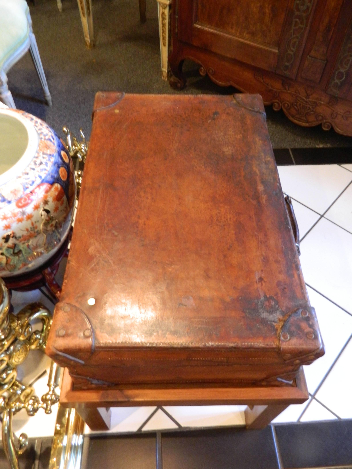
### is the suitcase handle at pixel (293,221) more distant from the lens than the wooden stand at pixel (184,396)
Yes.

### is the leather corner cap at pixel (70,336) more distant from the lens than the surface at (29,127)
No.

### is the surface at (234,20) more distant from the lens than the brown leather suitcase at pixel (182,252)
Yes.

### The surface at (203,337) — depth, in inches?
Approximately 30 in.

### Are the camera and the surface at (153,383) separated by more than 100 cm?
No.

